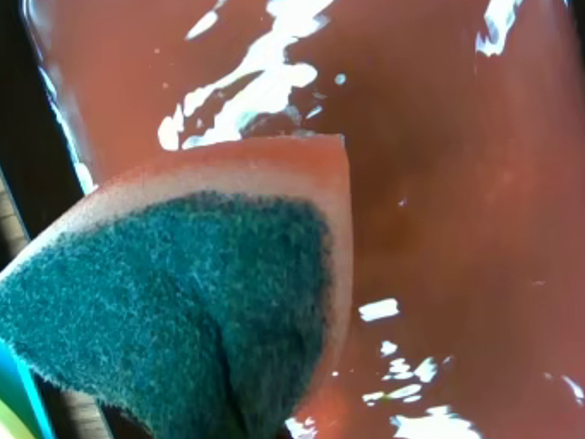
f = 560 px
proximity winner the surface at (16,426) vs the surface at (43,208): The surface at (43,208).
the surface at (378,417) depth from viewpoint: 21.6cm.
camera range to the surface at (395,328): 20.7cm.
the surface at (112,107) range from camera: 19.3cm.
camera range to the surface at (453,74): 18.4cm.
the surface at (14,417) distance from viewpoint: 21.1cm.
